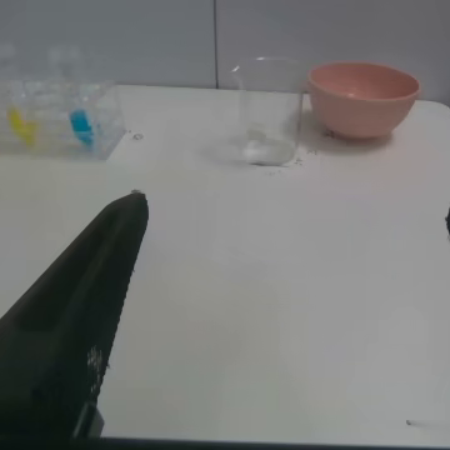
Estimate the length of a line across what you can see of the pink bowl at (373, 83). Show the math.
Physical size: about 12.5 cm
Edges: (311, 100), (414, 100)
Apparent size = 414 - 311 = 103 px
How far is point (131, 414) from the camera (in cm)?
25.5
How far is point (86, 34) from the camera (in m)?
0.645
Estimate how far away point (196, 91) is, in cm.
67.5
